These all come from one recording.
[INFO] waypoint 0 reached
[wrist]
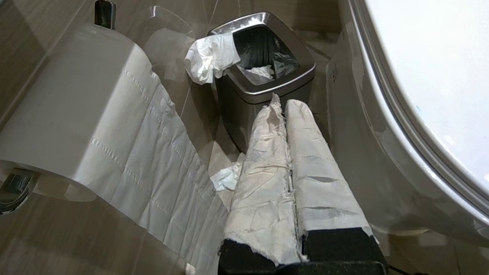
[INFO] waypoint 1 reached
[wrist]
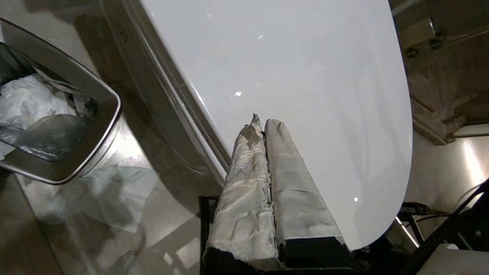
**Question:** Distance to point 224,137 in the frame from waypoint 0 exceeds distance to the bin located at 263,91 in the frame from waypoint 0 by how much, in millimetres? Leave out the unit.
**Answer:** 255

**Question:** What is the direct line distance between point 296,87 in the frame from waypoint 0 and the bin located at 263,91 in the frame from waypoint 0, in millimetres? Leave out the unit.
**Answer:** 67

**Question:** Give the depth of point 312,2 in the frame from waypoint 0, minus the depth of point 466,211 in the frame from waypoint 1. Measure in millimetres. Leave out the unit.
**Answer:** 436

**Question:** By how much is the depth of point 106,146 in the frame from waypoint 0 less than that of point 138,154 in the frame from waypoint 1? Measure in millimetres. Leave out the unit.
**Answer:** 557

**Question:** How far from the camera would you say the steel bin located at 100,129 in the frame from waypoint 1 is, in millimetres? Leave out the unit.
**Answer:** 422

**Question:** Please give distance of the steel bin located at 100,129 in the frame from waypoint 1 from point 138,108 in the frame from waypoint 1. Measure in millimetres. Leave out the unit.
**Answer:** 334

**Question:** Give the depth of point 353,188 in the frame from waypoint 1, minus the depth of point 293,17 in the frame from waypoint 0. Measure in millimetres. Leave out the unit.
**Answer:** -602

